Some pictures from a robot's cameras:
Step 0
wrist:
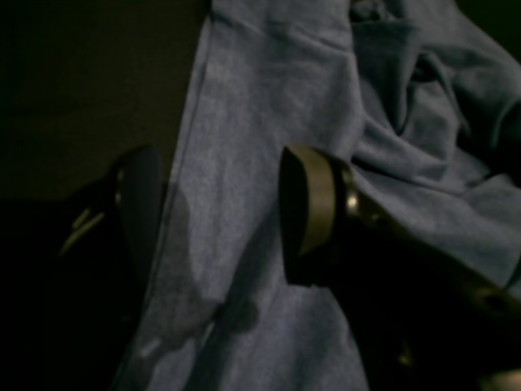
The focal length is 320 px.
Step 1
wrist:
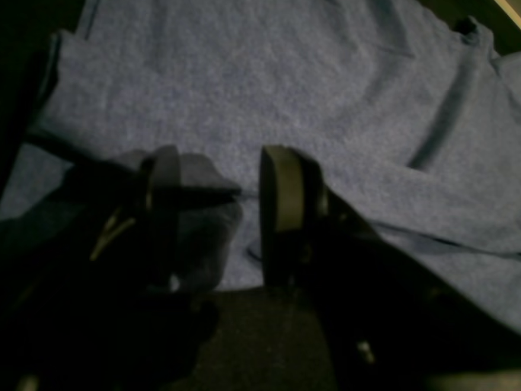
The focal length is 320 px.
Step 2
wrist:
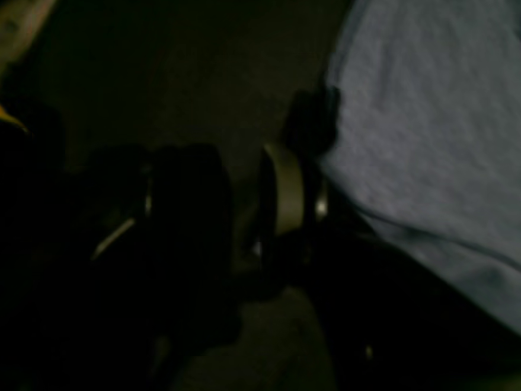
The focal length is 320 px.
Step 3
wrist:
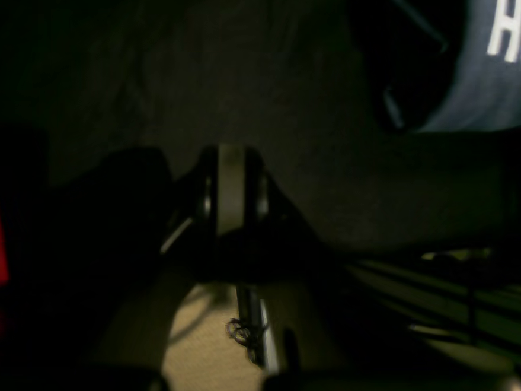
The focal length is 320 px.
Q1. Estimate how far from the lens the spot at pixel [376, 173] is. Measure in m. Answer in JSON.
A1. {"answer_m": 0.213}

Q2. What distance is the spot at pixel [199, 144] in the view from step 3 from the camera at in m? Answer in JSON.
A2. {"answer_m": 0.178}

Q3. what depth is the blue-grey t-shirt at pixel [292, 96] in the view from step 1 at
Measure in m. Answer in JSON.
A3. {"answer_m": 0.195}

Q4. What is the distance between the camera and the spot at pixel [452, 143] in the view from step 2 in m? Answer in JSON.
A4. {"answer_m": 0.198}

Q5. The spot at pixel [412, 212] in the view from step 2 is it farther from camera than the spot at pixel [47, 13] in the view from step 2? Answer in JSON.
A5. {"answer": true}

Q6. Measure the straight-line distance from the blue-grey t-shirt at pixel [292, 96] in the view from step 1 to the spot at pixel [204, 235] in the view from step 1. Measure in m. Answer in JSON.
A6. {"answer_m": 0.107}

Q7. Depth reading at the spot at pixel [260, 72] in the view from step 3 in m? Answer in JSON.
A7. {"answer_m": 0.189}

